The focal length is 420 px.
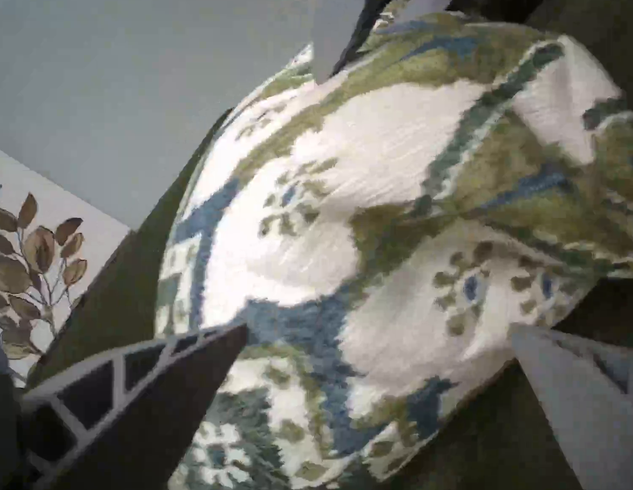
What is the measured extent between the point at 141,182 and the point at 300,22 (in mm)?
935

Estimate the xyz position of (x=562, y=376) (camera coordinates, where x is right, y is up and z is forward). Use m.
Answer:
(0.054, -0.030, 0.085)

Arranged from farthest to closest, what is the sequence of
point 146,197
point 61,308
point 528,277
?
point 146,197 > point 61,308 > point 528,277

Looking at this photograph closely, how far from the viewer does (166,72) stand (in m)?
1.312

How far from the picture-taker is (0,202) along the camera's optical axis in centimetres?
99.6

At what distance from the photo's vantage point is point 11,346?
0.899m

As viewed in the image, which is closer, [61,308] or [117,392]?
[117,392]

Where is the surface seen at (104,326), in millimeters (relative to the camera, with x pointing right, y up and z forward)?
(-335, -129, 661)

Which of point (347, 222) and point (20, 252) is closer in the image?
point (347, 222)

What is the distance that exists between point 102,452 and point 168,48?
5.009ft

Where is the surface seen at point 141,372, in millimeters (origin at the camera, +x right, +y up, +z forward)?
(-37, -26, 87)

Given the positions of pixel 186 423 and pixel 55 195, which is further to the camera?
pixel 55 195

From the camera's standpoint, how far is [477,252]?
0.503 ft

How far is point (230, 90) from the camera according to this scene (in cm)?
136.1

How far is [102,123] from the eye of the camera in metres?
1.184

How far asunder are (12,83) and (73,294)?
2.265ft

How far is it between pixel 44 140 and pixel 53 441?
4.264 feet

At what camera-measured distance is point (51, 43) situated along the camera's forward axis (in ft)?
4.013

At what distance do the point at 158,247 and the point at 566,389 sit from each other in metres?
0.726

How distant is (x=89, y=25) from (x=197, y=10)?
1.251 ft

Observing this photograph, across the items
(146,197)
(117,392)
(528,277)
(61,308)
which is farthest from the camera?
(146,197)

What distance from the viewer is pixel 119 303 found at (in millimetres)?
681

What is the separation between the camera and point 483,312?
0.506 feet
